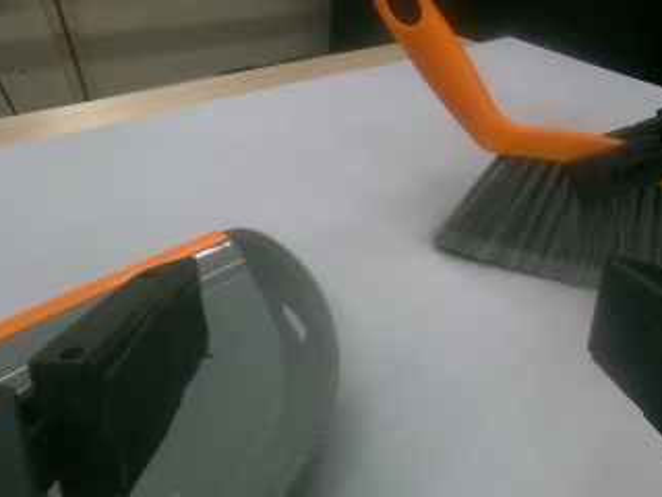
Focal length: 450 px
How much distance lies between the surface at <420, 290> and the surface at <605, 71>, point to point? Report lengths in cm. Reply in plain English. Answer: The surface at <420, 290> and the surface at <605, 71> are 48.4 centimetres apart.
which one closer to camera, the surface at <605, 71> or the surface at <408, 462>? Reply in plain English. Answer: The nearer to the camera, of the surface at <605, 71> and the surface at <408, 462>, is the surface at <408, 462>.
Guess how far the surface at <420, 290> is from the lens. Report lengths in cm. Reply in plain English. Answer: Seen from the camera, the surface at <420, 290> lies at a depth of 23.4 centimetres.
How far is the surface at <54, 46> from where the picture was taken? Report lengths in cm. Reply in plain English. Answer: The surface at <54, 46> is at a depth of 123.4 centimetres.
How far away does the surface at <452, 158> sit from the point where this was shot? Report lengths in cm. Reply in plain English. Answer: The surface at <452, 158> appears at a camera distance of 34.4 centimetres.
